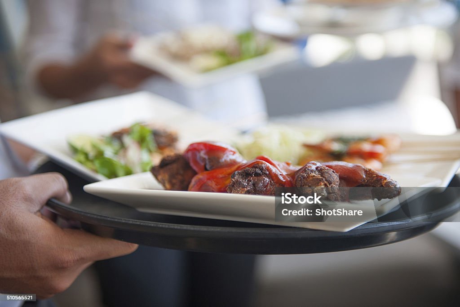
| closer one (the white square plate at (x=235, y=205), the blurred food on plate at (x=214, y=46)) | the white square plate |
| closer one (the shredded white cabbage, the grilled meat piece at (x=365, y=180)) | the grilled meat piece |
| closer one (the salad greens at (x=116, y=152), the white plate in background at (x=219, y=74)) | the salad greens |
